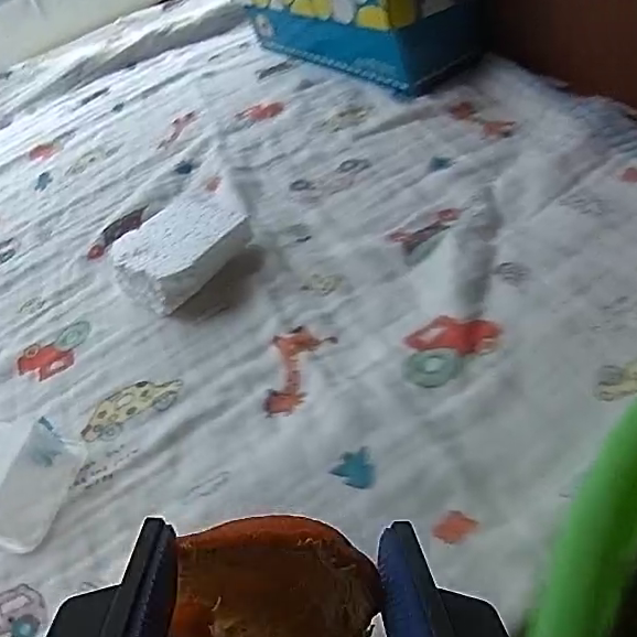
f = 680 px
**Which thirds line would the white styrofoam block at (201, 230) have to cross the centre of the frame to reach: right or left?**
right

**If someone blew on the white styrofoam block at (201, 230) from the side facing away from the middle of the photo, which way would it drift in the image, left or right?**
right

